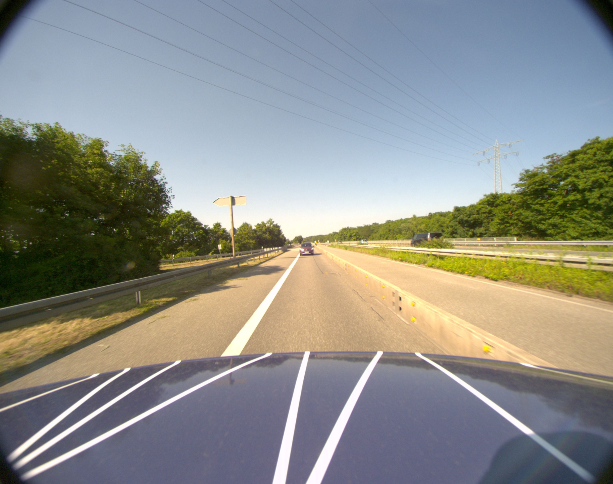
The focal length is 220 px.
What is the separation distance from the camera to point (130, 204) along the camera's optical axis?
42.5 ft

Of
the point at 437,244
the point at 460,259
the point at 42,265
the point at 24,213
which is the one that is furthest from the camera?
the point at 437,244

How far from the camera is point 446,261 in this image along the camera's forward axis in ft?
35.6

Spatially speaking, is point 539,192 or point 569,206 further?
point 539,192

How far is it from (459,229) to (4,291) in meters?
43.6

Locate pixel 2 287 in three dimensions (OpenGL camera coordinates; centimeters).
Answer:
(-974, -137, -688)

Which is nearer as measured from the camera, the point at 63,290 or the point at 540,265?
the point at 540,265

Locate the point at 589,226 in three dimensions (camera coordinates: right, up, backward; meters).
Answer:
(24.04, 1.56, -18.38)

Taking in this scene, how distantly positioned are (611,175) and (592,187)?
1315mm

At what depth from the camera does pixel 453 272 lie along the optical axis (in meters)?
9.41

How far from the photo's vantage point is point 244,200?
18.3 metres

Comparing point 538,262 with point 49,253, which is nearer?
point 538,262

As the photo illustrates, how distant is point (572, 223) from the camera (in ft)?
66.6

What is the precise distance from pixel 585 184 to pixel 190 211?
51.0 metres

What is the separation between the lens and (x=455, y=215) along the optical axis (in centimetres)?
3695

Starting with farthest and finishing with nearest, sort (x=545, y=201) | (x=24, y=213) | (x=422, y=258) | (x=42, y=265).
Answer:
(x=545, y=201)
(x=422, y=258)
(x=42, y=265)
(x=24, y=213)

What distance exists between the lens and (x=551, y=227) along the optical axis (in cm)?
2197

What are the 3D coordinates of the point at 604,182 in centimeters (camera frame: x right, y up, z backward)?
(2448, 509, -1776)

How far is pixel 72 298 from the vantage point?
25.7 ft

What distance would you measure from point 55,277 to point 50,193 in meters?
3.41

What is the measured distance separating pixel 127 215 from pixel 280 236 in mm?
56314

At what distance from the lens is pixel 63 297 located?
7443 mm

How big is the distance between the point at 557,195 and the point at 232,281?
31.2 meters
